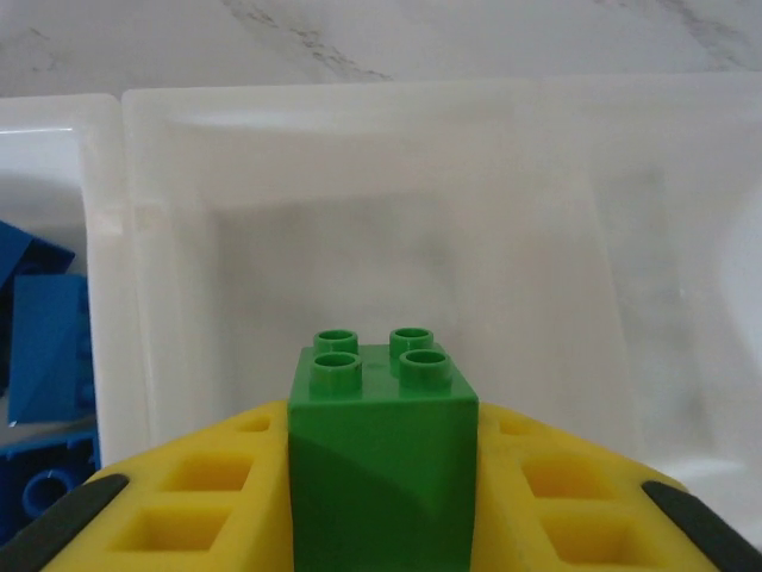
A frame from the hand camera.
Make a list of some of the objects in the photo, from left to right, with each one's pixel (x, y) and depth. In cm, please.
1. blue toy block: [22, 253]; 15.2 cm
2. blue toy block: [35, 473]; 13.9 cm
3. blue toy block: [51, 378]; 14.7 cm
4. white plastic bin: [62, 178]; 13.9 cm
5. white plastic bin: [584, 250]; 13.9 cm

